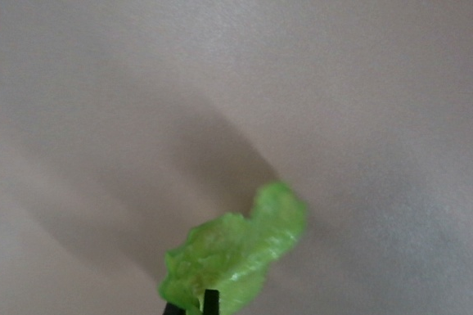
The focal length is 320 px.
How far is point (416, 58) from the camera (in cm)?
15.9
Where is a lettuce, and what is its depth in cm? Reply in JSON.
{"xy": [226, 255], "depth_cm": 16.3}
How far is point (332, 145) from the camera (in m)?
0.18
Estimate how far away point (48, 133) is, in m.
0.20
